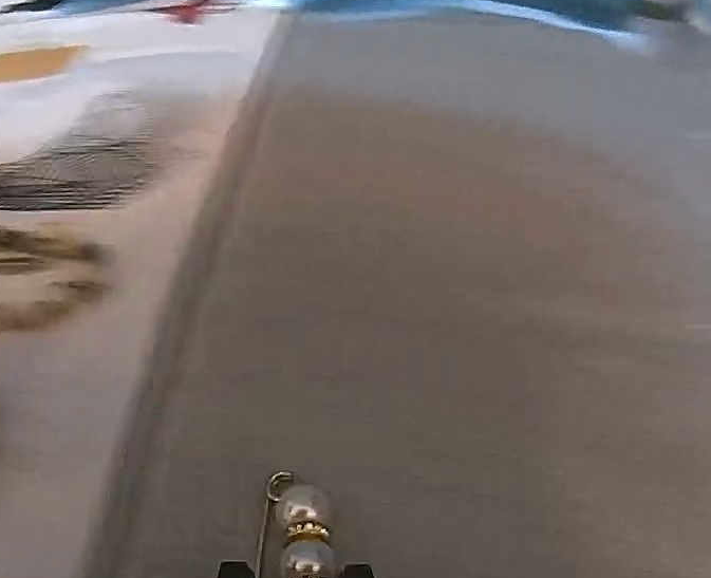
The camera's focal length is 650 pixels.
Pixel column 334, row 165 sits 25.3 centimeters from the camera.
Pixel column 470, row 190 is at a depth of 24.4 centimeters.
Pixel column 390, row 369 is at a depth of 17.1 centimeters.
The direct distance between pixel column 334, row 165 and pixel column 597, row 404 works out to 13.8 centimeters.
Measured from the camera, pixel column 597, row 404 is 16.6 centimeters away.
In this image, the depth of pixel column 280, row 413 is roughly 15.8 centimeters.
